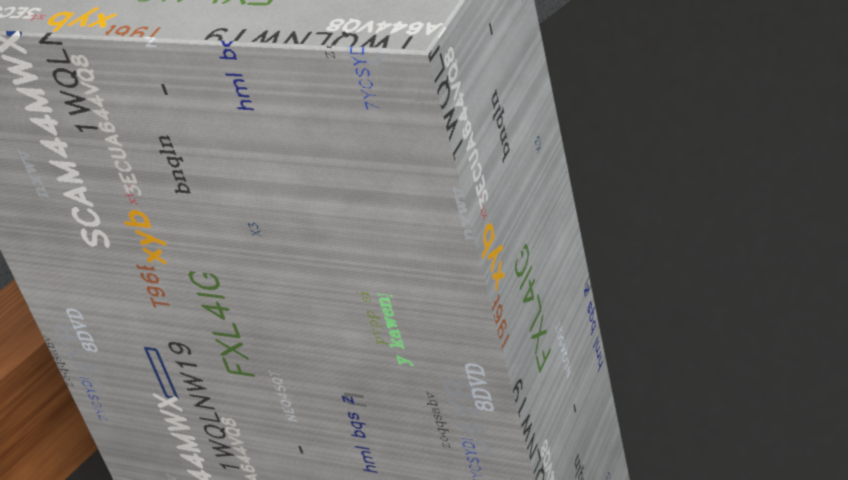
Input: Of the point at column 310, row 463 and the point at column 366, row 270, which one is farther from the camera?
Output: From the camera's viewpoint, the farther of the point at column 366, row 270 and the point at column 310, row 463 is the point at column 310, row 463.
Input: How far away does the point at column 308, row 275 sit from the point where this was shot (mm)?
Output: Along the camera's viewing axis, the point at column 308, row 275 is 415 millimetres out.
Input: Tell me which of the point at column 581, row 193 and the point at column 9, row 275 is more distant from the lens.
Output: Between the point at column 581, row 193 and the point at column 9, row 275, the greater distance from the camera belongs to the point at column 9, row 275.
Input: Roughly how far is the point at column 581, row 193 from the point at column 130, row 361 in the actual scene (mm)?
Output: The segment joining the point at column 581, row 193 and the point at column 130, row 361 has a length of 239 millimetres.
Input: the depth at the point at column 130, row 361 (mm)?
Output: Judging by eye, the point at column 130, row 361 is 473 millimetres from the camera.
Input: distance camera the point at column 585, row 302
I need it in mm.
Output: The point at column 585, row 302 has a depth from the camera of 457 millimetres.
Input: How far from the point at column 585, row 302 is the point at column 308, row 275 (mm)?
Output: The segment joining the point at column 308, row 275 and the point at column 585, row 302 has a length of 88 millimetres.
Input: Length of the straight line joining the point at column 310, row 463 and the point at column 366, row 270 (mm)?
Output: The estimated distance from the point at column 366, row 270 to the point at column 310, row 463 is 90 millimetres.
